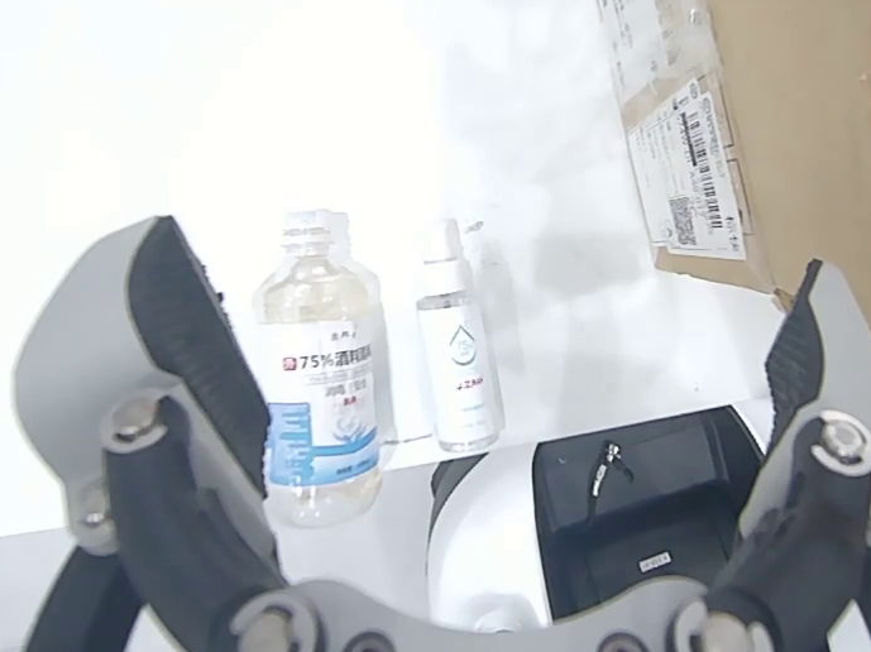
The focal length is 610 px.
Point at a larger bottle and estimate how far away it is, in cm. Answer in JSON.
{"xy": [314, 307], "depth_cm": 33.9}
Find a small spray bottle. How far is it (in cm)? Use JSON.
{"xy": [465, 399], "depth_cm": 36.0}
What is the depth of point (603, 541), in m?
0.787
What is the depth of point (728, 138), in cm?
23.8
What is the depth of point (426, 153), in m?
0.396
